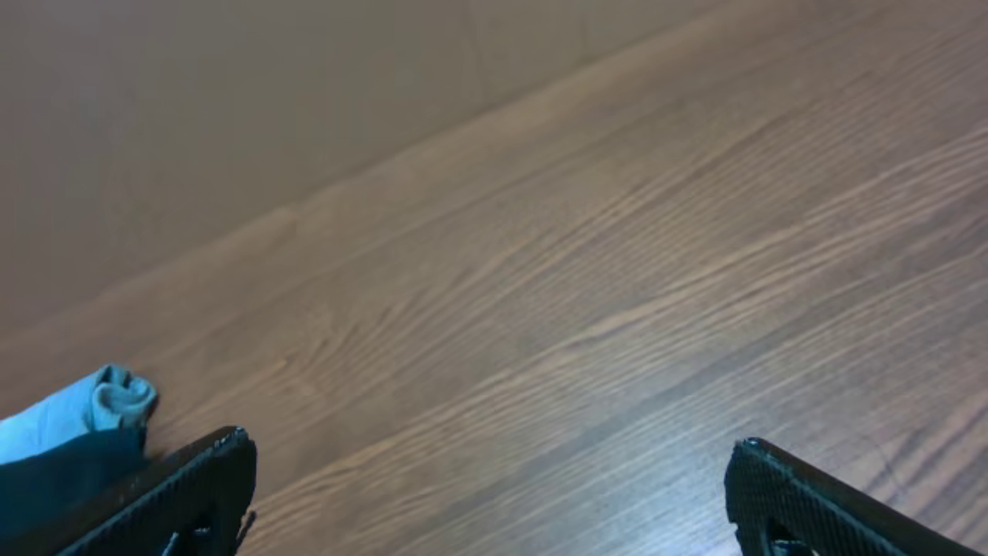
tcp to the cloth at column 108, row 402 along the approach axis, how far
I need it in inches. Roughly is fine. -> 10
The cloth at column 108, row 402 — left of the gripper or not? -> yes
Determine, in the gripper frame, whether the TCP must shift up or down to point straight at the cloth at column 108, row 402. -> down
